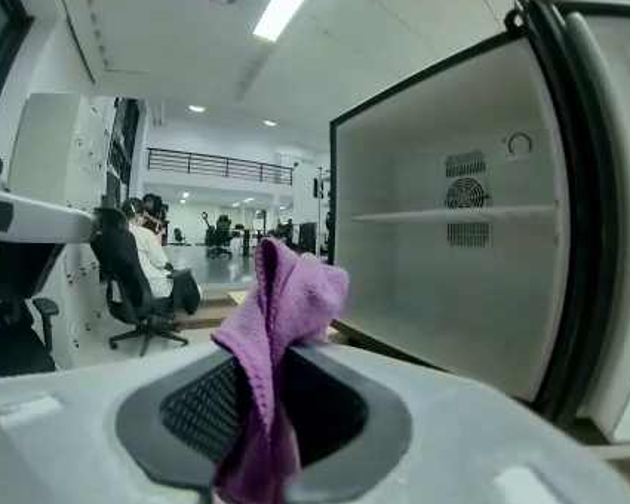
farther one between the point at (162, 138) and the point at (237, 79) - the point at (162, 138)
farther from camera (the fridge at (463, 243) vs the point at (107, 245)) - the point at (107, 245)
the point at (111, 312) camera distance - 110.1 centimeters
